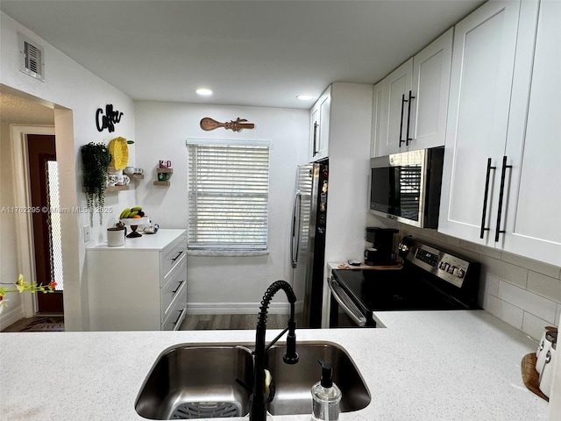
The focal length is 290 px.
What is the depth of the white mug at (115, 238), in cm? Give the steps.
Opposite edges: (116, 227), (116, 247)
True size ~ 15.9 cm
Apparent size = 247 - 227 = 20 px
Distance = focal length * true size / apparent size = 290 * 15.9 / 20 = 230.6 cm
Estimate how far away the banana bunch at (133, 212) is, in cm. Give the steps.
Opposite edges: (119, 215), (144, 213)
True size ~ 24.2 cm
Apparent size = sqrt((144 - 119)**2 + (215 - 213)**2) = 25 px
Distance = focal length * true size / apparent size = 290 * 24.2 / 25 = 280.7 cm
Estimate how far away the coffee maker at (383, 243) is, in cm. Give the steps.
Opposite edges: (381, 227), (381, 265)
True size ~ 30.8 cm
Apparent size = 265 - 227 = 38 px
Distance = focal length * true size / apparent size = 290 * 30.8 / 38 = 235.1 cm
